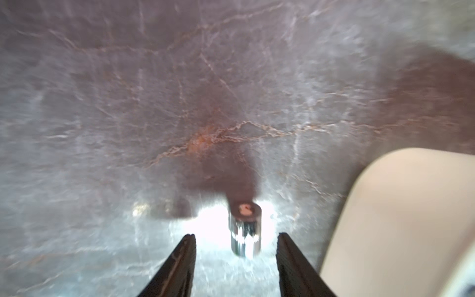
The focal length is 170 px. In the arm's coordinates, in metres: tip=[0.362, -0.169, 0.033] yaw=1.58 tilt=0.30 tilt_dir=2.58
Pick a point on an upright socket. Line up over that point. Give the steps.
Upright socket: at (245, 228)
Where the gripper would land: (234, 238)
Offset right in the picture ≈ 0.005 m
Offset up in the picture ≈ 0.006 m
Picture right, in the arm's axes = (cos(yaw), sin(yaw)) = (cos(1.58), sin(1.58)) = (-0.009, 1.000)
Picture up, in the arm's axes = (-sin(yaw), cos(yaw)) = (-1.000, -0.009)
Move = offset right × picture right + offset up × picture up = 0.005 × (-0.009, 1.000) + 0.006 × (-1.000, -0.009) = (-0.006, 0.005) m
Goal = tip + move = (0.362, -0.169) + (-0.006, 0.005) = (0.356, -0.164) m
Distance to move = √((-0.006)² + 0.005²) = 0.008 m
Lined up before the move (within 0.02 m)? 0.008 < 0.02, so yes
